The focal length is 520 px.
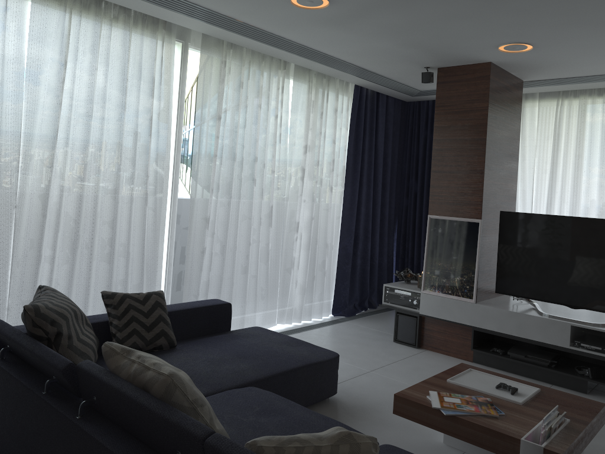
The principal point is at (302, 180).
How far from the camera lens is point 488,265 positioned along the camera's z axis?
15.0ft

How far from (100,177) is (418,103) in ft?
13.4

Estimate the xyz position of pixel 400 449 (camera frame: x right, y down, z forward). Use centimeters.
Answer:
(41, 112, 218)

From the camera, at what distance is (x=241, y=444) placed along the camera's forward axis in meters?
2.08

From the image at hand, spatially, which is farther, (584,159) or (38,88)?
(584,159)

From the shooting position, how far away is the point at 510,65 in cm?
454

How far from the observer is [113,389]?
1.88m

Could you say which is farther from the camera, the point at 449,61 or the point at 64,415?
the point at 449,61

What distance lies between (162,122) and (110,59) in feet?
1.96

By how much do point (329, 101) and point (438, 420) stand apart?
365 cm

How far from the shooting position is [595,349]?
375 centimetres

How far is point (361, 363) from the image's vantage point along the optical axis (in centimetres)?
418

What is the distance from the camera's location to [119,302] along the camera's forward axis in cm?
309

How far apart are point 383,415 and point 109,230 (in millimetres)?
2239

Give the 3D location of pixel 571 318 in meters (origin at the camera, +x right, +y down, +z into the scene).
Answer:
(2.08, 1.07, 4.04)

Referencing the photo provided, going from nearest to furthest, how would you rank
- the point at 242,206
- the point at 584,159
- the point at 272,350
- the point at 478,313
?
1. the point at 272,350
2. the point at 478,313
3. the point at 242,206
4. the point at 584,159

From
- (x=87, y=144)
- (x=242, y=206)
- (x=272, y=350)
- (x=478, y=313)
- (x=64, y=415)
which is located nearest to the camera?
(x=64, y=415)

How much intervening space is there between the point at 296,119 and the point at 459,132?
1542mm

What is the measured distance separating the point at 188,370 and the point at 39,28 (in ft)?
7.67

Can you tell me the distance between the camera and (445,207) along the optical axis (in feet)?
15.2

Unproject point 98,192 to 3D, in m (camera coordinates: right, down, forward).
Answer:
(-1.44, 0.08, 3.68)

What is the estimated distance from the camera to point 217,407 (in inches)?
95.5

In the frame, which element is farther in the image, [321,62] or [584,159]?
[584,159]
